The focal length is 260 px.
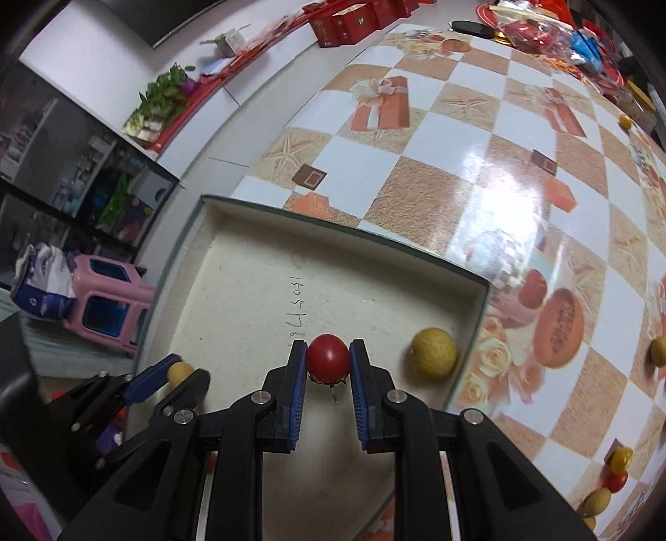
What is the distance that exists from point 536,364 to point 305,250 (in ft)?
0.563

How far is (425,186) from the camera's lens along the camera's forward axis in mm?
167

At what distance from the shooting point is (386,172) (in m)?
0.179

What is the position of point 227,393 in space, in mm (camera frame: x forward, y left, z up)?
(166, 73, -80)

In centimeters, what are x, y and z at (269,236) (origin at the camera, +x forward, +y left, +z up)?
(18.7, 4.3, 3.6)

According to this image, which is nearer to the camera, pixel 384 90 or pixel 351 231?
pixel 351 231

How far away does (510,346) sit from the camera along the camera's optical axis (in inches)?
4.81

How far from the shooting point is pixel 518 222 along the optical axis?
5.39 inches

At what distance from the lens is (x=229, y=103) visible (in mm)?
1108

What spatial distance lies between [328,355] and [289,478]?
0.109 metres

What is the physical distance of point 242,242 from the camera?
194 millimetres

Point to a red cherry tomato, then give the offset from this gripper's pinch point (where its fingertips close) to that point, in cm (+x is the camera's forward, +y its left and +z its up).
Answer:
(327, 356), offset (-1.9, 0.1, 0.5)

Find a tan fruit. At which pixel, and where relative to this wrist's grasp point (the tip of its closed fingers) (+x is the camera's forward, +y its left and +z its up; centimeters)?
[434, 353], offset (-1.5, -5.1, 0.3)

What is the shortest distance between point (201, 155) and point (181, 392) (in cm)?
145.3

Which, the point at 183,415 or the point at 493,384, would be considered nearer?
the point at 183,415

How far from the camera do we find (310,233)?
0.162 meters

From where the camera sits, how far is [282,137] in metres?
0.218

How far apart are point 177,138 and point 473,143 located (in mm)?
1382

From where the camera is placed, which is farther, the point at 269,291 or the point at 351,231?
the point at 269,291
